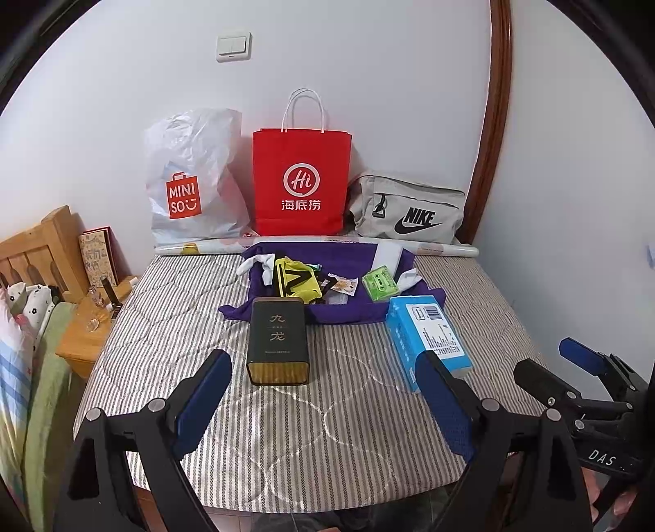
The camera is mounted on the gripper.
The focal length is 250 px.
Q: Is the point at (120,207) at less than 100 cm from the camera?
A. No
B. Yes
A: B.
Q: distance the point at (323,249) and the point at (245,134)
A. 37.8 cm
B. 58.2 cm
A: A.
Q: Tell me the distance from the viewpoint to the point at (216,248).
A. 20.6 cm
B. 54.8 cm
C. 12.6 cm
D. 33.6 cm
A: B.
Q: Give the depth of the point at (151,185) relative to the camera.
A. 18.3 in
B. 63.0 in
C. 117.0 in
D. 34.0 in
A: A.
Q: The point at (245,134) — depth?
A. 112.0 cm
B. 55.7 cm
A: B.
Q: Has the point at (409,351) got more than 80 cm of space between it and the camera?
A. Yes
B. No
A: B.
